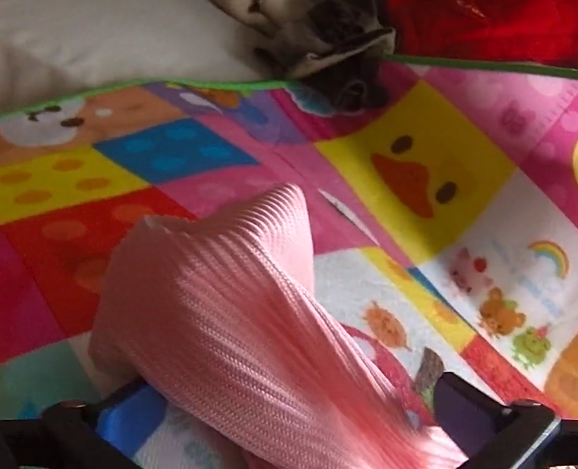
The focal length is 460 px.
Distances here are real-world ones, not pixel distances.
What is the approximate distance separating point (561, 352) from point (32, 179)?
0.547m

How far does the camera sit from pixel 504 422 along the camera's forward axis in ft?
0.306

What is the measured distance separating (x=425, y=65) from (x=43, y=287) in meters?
0.547

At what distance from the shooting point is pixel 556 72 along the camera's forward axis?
42.8 centimetres

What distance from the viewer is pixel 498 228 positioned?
47.7cm

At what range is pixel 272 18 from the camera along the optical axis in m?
0.772

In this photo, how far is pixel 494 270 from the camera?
48.0 cm

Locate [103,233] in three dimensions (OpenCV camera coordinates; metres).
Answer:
(-0.093, -0.001, 0.219)

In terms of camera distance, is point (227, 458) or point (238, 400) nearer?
point (238, 400)

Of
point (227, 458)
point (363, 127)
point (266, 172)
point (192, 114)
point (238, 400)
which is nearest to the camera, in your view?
point (238, 400)

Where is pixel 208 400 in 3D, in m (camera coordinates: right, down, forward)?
(-0.021, 0.042, 0.111)

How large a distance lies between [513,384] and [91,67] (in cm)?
53.1

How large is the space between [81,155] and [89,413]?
25.7 cm

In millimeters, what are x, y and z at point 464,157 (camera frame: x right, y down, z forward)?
(208, -94, 515)

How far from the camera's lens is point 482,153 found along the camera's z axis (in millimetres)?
497

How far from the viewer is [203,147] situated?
0.340 meters

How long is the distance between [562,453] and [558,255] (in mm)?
432

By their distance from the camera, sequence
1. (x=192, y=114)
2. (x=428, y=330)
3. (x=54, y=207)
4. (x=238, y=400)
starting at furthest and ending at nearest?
(x=192, y=114), (x=428, y=330), (x=54, y=207), (x=238, y=400)

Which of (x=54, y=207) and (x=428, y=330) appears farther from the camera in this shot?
(x=428, y=330)

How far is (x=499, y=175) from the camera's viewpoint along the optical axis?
18.87 inches

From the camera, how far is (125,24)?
0.564 metres

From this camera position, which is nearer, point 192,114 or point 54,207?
point 54,207

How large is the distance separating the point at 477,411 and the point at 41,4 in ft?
2.239
